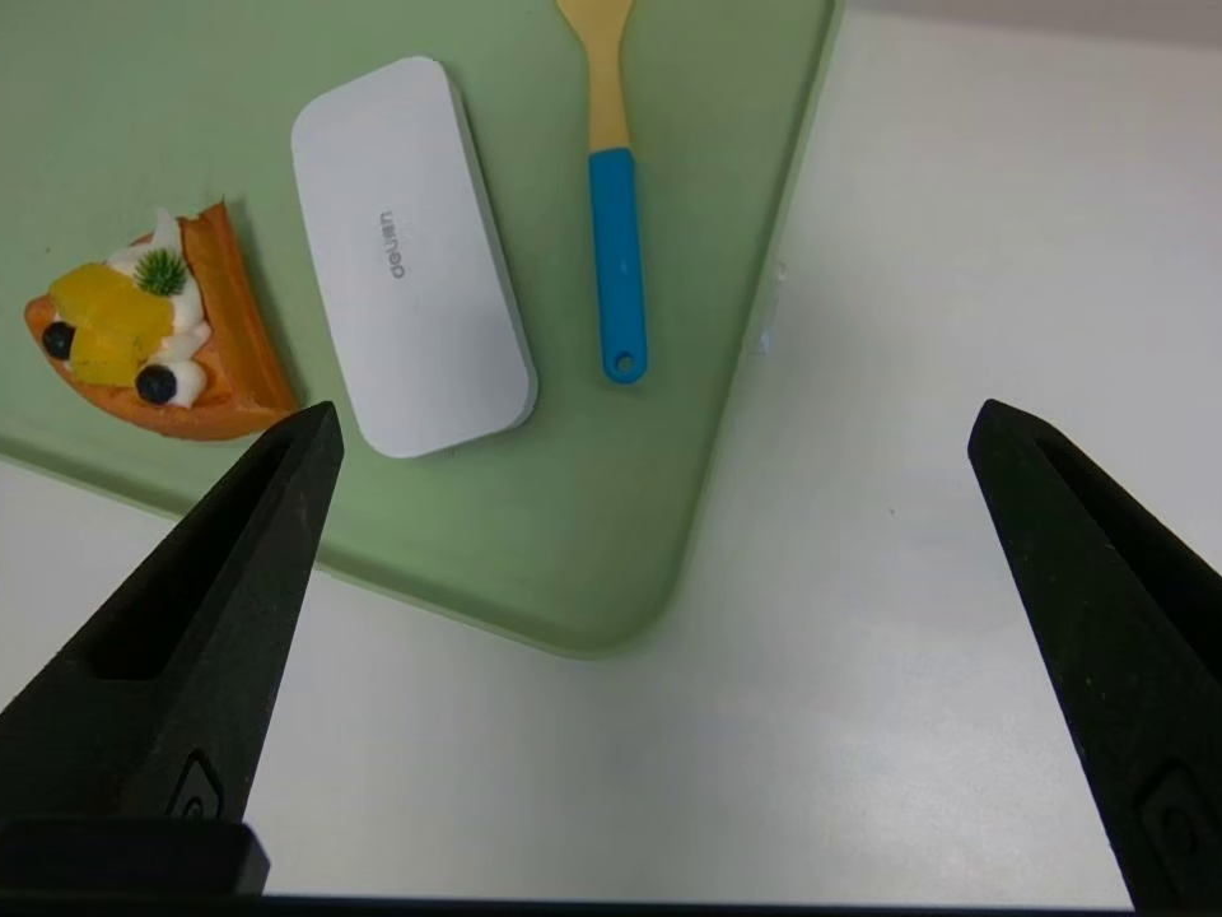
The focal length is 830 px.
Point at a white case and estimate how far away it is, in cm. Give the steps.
Pixel: (411, 254)
Edges: (359, 77), (457, 445)
Span in the image = sqrt((457 - 359)^2 + (445 - 77)^2) = 381 px
Real span ≈ 13.0 cm
Distance from the camera = focal length * real span / span in the image = 830 * 13.0 / 381 = 28.3 cm
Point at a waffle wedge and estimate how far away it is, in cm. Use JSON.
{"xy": [149, 334], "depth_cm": 27.0}
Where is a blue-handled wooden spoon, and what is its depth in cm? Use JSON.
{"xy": [614, 204], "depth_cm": 26.7}
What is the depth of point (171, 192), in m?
0.33
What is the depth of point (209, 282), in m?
0.28
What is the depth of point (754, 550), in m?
0.27
